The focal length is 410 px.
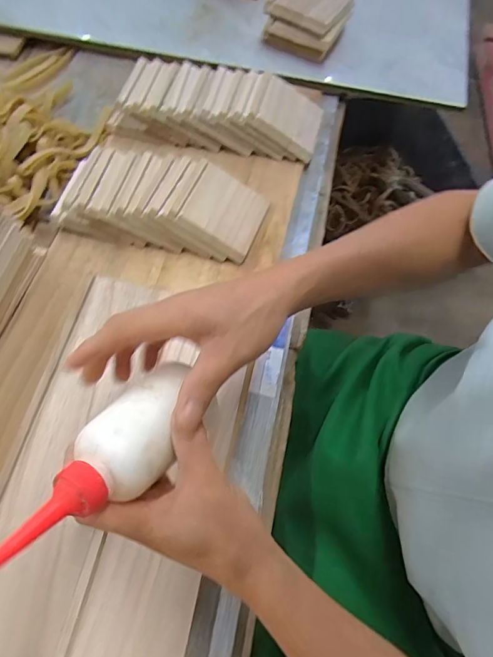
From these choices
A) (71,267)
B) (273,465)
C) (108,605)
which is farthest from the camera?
(71,267)

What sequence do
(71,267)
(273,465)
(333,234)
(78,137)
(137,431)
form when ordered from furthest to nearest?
(333,234) > (78,137) > (71,267) > (273,465) > (137,431)

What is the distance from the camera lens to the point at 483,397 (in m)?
0.250

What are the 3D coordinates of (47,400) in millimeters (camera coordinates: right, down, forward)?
(-185, 67, 380)

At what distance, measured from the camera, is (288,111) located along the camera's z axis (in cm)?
54.1

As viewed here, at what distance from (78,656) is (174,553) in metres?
0.137

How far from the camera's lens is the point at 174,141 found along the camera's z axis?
1.730 ft

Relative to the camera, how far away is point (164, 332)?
0.261 m

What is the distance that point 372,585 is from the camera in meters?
0.372

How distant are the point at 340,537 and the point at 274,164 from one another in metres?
0.441

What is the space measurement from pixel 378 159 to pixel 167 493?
1492mm

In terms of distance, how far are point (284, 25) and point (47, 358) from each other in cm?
55.4

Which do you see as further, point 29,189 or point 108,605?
point 29,189

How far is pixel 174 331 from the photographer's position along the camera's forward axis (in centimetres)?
26.1

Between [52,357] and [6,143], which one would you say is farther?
[6,143]

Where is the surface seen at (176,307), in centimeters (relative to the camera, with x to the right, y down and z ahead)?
(-4.4, -1.3, 26.0)

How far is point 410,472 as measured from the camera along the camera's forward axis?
0.321 m

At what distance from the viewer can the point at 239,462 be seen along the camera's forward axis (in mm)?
385

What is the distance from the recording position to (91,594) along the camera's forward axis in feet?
1.041

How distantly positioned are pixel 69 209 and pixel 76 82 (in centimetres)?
28.0

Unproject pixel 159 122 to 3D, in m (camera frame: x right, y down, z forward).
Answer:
(-0.109, -0.258, 0.512)

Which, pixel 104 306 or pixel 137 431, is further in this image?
pixel 104 306

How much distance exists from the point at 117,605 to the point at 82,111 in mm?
619
